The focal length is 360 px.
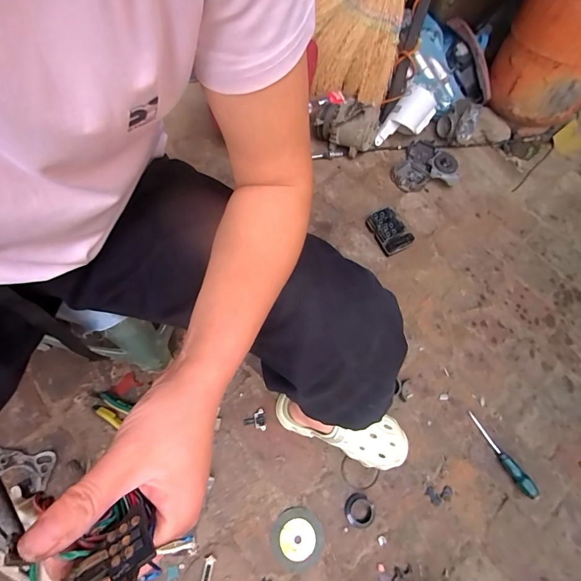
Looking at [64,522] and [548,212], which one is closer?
[64,522]

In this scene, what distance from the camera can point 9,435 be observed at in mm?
697

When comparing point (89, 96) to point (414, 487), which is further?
point (414, 487)

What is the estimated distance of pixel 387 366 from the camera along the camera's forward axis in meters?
0.37

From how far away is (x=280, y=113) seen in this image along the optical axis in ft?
0.95

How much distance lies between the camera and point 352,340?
0.33m

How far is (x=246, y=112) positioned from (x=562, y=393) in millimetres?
961

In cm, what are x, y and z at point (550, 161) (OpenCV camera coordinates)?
(86.8, -42.9, 119.6)

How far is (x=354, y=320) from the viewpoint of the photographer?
12.93 inches

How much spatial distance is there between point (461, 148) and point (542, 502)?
1011 mm

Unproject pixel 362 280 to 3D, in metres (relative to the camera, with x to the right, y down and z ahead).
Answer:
(0.071, -0.010, 0.356)

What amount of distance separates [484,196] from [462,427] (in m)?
0.71

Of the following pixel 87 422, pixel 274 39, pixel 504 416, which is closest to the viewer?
pixel 274 39

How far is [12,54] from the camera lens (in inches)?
6.65

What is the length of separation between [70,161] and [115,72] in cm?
7.9

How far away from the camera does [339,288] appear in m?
0.34

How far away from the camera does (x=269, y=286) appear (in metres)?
0.30

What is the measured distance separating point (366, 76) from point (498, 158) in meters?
0.52

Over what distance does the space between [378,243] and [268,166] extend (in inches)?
28.25

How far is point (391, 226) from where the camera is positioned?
955 millimetres

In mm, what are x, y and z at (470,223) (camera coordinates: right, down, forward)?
(535, -200, 1064)

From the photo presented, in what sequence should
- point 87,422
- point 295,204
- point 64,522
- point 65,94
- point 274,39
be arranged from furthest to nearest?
point 87,422 > point 295,204 > point 274,39 > point 65,94 > point 64,522
